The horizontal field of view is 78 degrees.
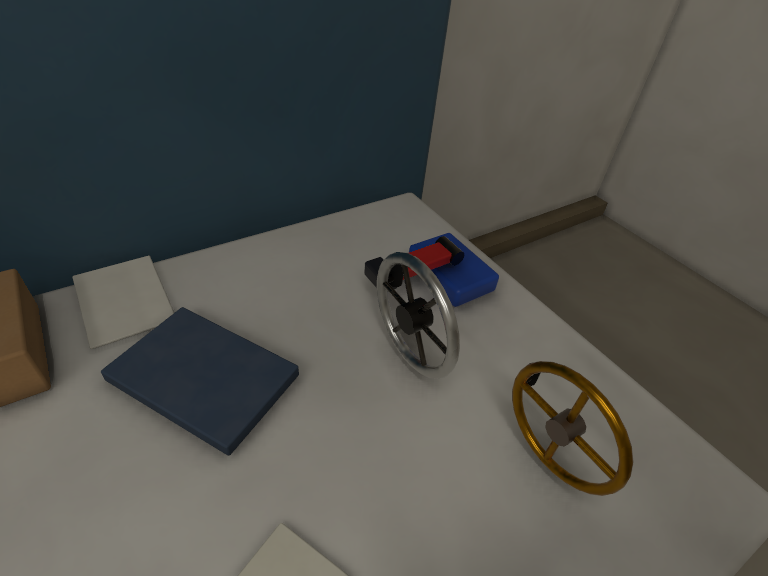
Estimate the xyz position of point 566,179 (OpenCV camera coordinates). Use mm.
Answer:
(943, -561, 2450)

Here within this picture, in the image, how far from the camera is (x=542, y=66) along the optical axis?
1853mm

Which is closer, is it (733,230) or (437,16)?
(437,16)

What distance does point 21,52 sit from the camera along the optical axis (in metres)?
0.746

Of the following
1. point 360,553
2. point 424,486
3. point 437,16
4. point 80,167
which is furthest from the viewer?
point 437,16

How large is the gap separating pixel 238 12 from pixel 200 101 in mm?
179

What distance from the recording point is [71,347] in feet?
2.765

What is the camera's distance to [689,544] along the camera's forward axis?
2.206ft

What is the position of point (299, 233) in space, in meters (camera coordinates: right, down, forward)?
(-0.203, -0.131, 1.141)

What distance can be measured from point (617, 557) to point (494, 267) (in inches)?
24.32

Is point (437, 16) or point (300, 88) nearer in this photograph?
point (300, 88)

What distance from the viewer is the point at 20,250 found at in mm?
923

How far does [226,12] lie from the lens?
2.843ft

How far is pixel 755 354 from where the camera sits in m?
1.991

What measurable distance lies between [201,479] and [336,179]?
0.796 meters

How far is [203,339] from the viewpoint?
0.843 meters

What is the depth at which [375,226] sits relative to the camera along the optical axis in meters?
1.187

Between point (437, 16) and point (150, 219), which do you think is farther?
point (437, 16)

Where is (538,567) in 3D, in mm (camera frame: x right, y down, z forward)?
(207, 374, 635)

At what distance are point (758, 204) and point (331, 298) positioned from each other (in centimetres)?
208.2

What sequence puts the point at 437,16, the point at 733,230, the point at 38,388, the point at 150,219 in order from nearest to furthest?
the point at 38,388
the point at 150,219
the point at 437,16
the point at 733,230

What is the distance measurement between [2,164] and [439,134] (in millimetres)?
1340

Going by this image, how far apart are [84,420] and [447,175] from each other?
1552 millimetres
